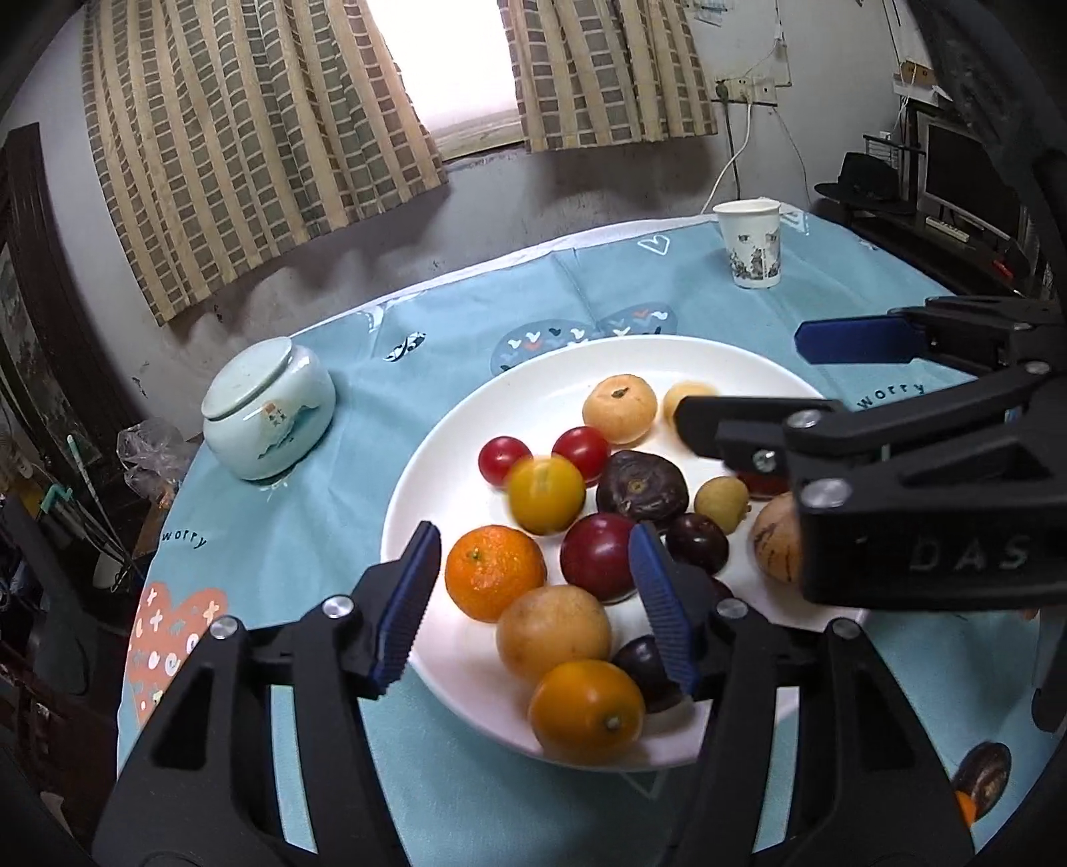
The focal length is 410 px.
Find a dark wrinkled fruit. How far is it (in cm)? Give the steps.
Location: (642, 491)
Edges: (601, 475), (688, 501)
Size in pixels = √((688 - 601)² + (501 - 475)²) = 91 px
True size ≈ 4.5 cm
Distance = focal length × true size / size in pixels = 410 × 4.5 / 91 = 20.3 cm
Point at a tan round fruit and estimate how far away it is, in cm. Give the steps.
Location: (621, 409)
Edges: (595, 386), (651, 430)
Size in pixels = √((651 - 595)² + (430 - 386)²) = 71 px
True size ≈ 4.1 cm
Distance = focal length × true size / size in pixels = 410 × 4.1 / 71 = 23.7 cm
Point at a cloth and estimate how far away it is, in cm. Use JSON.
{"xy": [301, 507], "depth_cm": 26.3}
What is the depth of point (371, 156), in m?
0.661
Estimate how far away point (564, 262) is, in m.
0.454
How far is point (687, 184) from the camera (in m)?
0.898
